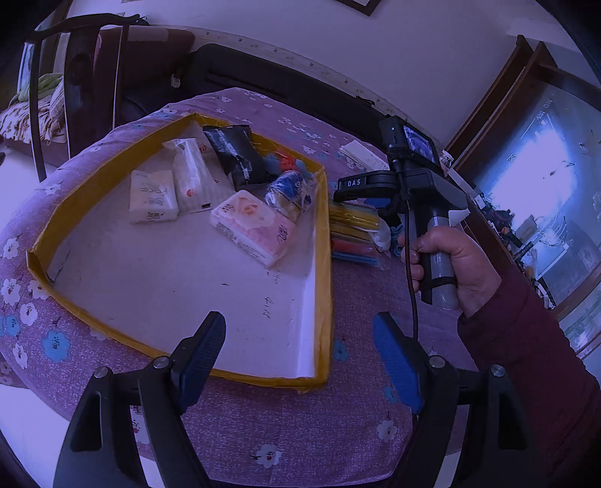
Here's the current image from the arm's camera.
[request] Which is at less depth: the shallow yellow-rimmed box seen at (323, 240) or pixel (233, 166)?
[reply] the shallow yellow-rimmed box seen at (323, 240)
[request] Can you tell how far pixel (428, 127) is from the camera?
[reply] approx. 155.6 cm
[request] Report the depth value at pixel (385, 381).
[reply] approx. 19.3 cm
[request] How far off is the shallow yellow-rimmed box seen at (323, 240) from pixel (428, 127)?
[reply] approx. 202.3 cm
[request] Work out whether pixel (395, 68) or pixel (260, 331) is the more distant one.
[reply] pixel (395, 68)
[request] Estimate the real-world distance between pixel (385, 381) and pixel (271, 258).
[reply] approx. 16.6 cm
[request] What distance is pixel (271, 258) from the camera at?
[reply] approx. 20.6 cm
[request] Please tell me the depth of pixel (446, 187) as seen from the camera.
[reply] approx. 18.3 cm
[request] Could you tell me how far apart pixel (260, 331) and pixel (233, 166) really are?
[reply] approx. 20.2 cm
